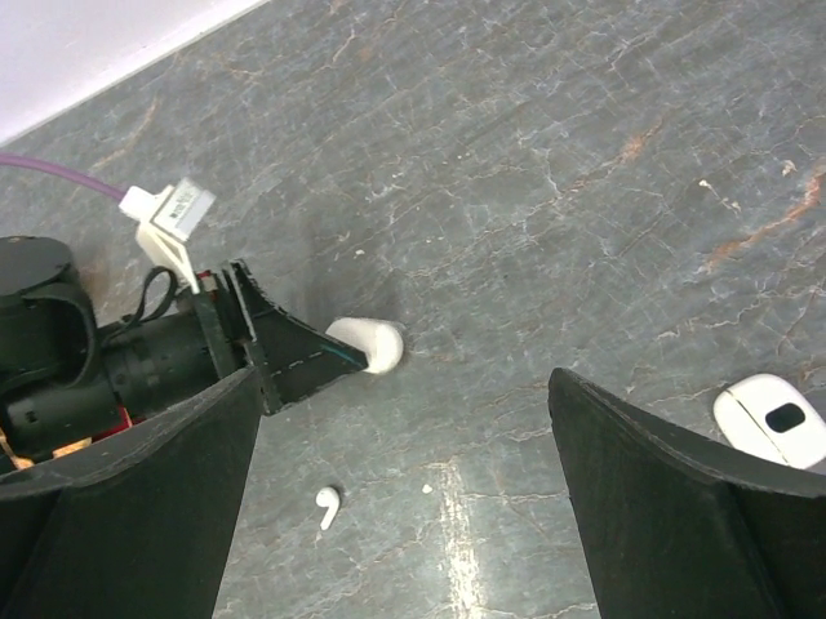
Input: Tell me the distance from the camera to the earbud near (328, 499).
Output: Approximately 385 millimetres
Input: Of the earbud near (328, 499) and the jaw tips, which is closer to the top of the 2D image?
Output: The jaw tips
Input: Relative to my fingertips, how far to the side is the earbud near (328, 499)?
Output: 61 millimetres to the left
